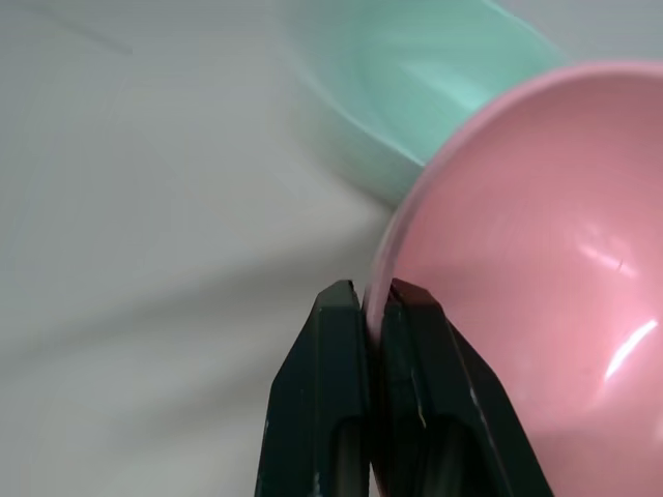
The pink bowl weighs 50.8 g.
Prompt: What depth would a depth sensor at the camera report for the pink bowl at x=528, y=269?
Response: I'd estimate 0.128 meters.

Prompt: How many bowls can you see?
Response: I can see two bowls.

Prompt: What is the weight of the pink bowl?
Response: The pink bowl weighs 50.8 g.

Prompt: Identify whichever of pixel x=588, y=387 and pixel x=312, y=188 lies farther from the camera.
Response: Looks like pixel x=312, y=188.

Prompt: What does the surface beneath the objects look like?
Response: A plain, light grey or white surface

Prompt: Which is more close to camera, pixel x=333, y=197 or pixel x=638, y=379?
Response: That would be pixel x=638, y=379.

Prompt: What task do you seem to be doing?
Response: I seem to be gripping a pink bowl by its rim to pick it up or move it.

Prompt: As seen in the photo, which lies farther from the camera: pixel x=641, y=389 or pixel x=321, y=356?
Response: My answer is pixel x=641, y=389.

